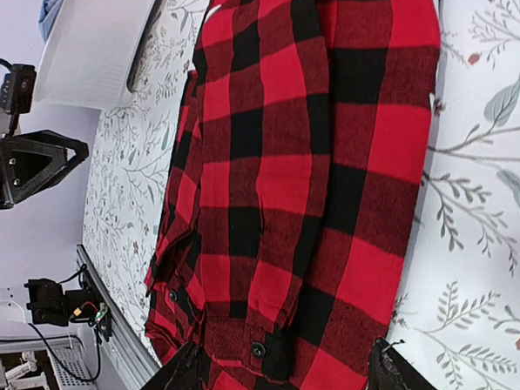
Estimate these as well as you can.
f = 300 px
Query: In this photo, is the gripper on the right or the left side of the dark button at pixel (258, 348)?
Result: Right.
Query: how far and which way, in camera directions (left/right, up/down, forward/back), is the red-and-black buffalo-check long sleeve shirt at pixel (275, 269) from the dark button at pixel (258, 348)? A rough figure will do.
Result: Right 1 cm, up 6 cm, back 0 cm.
